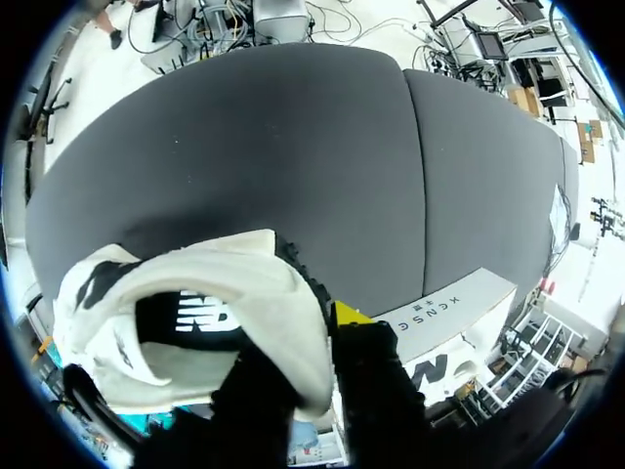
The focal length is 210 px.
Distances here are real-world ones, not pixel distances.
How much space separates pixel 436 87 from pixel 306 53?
207 mm

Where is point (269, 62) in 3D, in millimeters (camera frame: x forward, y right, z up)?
(187, -59, 208)

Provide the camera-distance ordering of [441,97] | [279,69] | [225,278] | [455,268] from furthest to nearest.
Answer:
[455,268] > [441,97] > [279,69] > [225,278]

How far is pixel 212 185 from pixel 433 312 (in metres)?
0.354

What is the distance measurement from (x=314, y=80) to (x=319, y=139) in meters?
0.080

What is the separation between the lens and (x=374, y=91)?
0.217 m

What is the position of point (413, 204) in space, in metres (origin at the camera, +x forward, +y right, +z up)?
(0.263, 0.135, 0.035)

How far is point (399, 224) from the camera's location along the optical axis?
266 mm

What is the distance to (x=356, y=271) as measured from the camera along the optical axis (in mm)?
270

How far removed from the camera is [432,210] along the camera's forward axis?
0.272 metres

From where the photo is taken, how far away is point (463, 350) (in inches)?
11.93

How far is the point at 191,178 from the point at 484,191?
1.552 feet

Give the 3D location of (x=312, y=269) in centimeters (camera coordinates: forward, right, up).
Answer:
(25.8, -0.5, -4.9)

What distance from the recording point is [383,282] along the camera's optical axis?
283 mm

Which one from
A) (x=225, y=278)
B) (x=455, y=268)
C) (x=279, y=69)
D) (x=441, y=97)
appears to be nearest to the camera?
(x=225, y=278)

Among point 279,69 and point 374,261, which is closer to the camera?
point 279,69

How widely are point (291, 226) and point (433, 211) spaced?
20.8 cm

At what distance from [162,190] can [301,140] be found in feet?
0.602

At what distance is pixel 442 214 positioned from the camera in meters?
0.278

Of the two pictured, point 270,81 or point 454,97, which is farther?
point 454,97

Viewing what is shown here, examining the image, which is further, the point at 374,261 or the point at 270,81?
the point at 374,261

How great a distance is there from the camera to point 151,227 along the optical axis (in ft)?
0.680

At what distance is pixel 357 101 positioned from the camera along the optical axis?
21.8 centimetres
